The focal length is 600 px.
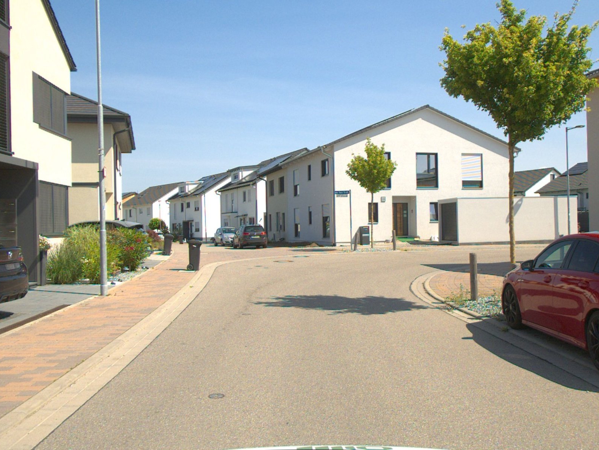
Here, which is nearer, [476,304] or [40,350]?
[40,350]

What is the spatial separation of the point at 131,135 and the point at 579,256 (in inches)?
1102

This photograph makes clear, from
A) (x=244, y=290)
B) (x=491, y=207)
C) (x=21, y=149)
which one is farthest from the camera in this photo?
(x=491, y=207)

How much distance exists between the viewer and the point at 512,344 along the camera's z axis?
793cm

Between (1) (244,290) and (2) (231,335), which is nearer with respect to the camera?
(2) (231,335)

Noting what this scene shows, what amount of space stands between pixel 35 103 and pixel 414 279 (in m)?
11.6

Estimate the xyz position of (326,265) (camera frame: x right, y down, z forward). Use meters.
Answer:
(1.01, 1.43, 22.54)

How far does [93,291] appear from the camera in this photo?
45.2 ft

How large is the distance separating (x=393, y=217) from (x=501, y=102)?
28683 millimetres

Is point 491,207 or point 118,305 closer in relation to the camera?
point 118,305

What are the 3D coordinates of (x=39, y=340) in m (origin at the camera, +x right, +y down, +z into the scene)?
(-3.40, 1.43, 7.99)

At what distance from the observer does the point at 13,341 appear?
25.7ft

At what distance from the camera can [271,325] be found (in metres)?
9.35

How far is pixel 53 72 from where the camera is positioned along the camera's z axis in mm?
18527

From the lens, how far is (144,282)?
15.8 metres

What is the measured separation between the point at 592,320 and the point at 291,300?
683cm

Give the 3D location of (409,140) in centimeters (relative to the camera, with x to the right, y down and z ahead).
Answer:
(715, -521, 3908)

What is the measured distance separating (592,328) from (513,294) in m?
2.36

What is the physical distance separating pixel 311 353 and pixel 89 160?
22.7 m

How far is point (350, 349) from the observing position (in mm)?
7594

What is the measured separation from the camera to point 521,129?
10.7 meters

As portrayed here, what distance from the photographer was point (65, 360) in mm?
6844

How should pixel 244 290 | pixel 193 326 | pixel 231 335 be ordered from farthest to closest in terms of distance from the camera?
pixel 244 290, pixel 193 326, pixel 231 335
